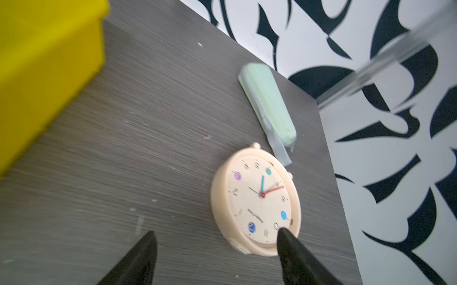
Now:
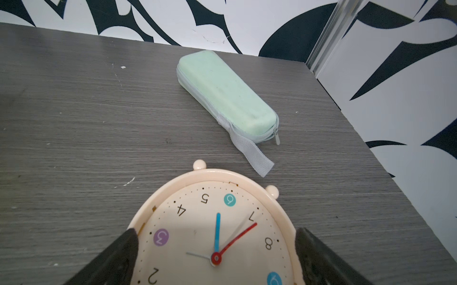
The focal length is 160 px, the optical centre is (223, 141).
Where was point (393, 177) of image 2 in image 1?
[340, 199]
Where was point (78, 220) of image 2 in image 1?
[181, 148]
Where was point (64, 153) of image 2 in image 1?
[168, 100]
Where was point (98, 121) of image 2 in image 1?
[186, 84]
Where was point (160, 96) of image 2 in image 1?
[224, 83]
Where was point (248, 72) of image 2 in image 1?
[279, 89]
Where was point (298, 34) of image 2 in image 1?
[321, 78]
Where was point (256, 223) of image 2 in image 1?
[280, 187]
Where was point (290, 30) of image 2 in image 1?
[317, 72]
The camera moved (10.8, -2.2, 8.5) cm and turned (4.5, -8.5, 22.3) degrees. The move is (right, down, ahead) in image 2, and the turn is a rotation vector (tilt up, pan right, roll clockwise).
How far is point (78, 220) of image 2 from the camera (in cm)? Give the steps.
Same point in image 1: (181, 148)
Lens distortion: small
With the camera's turn undone = (181, 148) rotated by (-4.5, 8.5, -22.3) degrees = (213, 171)
Shift in x = 213 - 78 = 135 px
Pixels from centre = 213 - 223 = -10 px
Depth = (focal length * move right - pixels from centre * move ahead) / shift = (160 * 10.8 - (-10) * 8.5) / 135 = (1728 - (-85)) / 135 = 1813 / 135 = 13.4 cm
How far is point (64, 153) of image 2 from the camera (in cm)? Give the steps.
Same point in image 1: (168, 100)
Lens distortion: small
With the camera's turn undone = (168, 100) rotated by (-4.5, 8.5, -22.3) degrees = (185, 132)
Shift in x = 185 - 64 = 121 px
Pixels from centre = 185 - 223 = -38 px
Depth = (focal length * move right - pixels from centre * move ahead) / shift = (160 * 10.8 - (-38) * 8.5) / 121 = (1728 - (-323)) / 121 = 2051 / 121 = 17.0 cm
